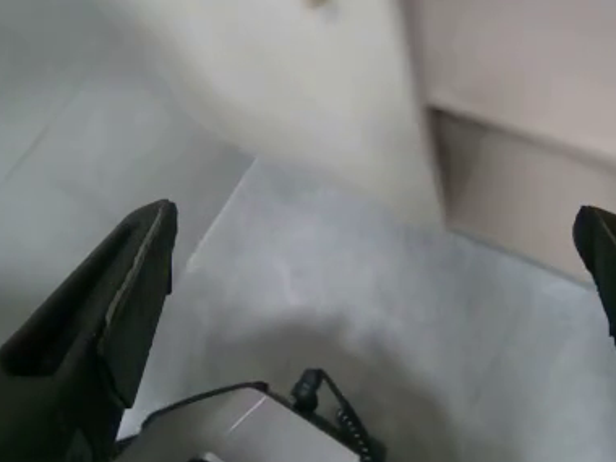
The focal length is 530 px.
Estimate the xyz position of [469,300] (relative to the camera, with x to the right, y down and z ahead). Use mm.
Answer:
(249, 107, 809)

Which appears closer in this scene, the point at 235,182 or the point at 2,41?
the point at 2,41

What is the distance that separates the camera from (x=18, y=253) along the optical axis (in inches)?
29.03

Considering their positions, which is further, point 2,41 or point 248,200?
point 248,200

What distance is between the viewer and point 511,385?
748mm

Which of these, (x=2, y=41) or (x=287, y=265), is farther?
(x=287, y=265)

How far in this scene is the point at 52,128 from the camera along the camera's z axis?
0.679 metres

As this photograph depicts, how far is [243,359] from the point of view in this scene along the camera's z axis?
0.913m

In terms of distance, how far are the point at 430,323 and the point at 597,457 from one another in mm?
285

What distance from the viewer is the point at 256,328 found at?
3.036 feet

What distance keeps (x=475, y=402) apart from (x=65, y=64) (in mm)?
705

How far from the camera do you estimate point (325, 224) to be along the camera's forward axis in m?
0.937

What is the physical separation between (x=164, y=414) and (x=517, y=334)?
0.522 m

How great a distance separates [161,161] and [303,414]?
43.2 cm

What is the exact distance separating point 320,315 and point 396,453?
245mm

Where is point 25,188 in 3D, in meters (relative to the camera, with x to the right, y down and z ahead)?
(-0.353, -0.053, 0.689)

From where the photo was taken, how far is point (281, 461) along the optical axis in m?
0.689

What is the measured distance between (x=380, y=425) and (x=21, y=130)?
2.044ft

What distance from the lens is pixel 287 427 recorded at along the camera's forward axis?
27.68 inches

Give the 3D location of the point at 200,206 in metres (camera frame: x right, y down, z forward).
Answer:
(-0.188, -0.043, 0.951)

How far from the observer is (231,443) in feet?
2.354
